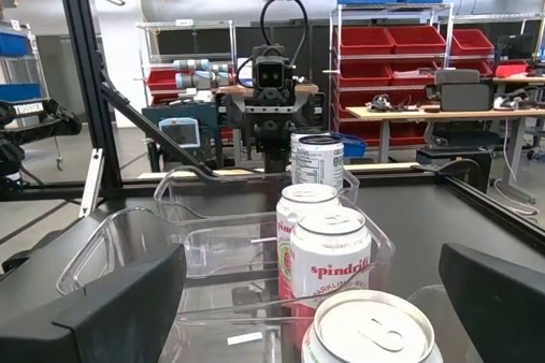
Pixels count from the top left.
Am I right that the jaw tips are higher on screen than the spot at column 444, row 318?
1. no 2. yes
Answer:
2. yes
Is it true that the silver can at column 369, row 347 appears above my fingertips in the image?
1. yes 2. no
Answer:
2. no
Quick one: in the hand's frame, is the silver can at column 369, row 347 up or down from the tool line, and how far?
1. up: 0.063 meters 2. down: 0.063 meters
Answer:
2. down: 0.063 meters
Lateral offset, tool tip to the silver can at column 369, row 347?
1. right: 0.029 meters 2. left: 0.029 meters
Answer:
1. right: 0.029 meters
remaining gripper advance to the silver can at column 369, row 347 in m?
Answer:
0.026 meters
